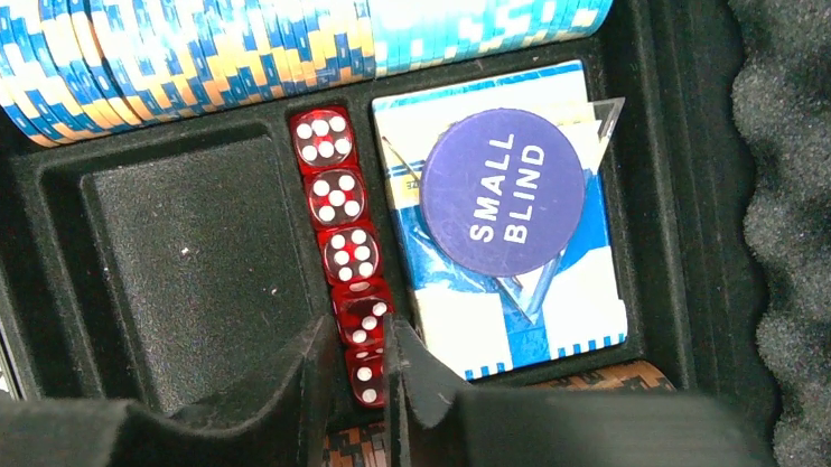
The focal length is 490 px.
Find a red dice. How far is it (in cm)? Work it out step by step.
Location: (335, 186)
Endpoints: (308, 203), (364, 191)
Apparent size = sqrt((364 - 308)**2 + (203 - 191)**2) = 57 px
Actual size ~ 1.7 cm
Distance = focal length * actual size / apparent size = 490 * 1.7 / 57 = 14.6 cm
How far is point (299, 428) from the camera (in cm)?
10.5
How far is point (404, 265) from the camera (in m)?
0.150
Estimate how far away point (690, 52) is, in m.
0.134
